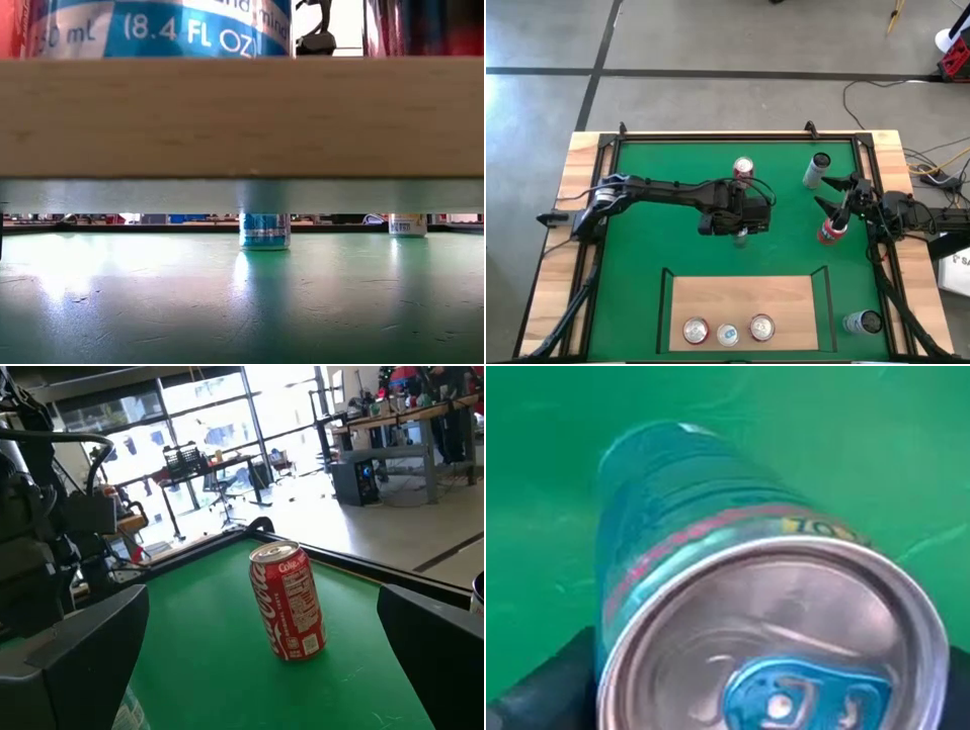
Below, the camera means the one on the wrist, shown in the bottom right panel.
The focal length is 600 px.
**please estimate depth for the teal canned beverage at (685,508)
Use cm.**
About 9.3cm.

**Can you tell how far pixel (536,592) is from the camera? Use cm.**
About 21.0cm.

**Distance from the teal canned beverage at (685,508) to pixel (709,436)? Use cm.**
About 11.1cm.

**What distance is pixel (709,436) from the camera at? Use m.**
About 0.199m.

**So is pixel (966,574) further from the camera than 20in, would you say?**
No.

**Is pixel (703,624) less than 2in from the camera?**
No.

